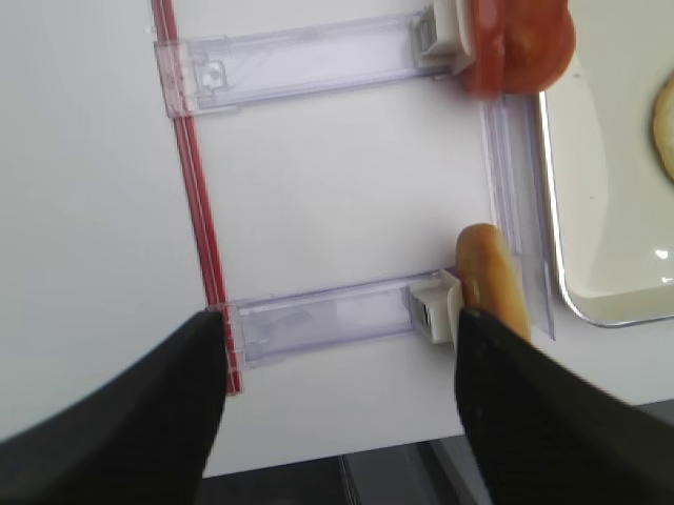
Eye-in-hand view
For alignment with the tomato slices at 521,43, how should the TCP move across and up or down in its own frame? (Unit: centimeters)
It's 8.4 cm to the right and 6.2 cm up in the gripper's frame.
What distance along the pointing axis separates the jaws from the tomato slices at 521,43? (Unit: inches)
I'd say 5.8 in.
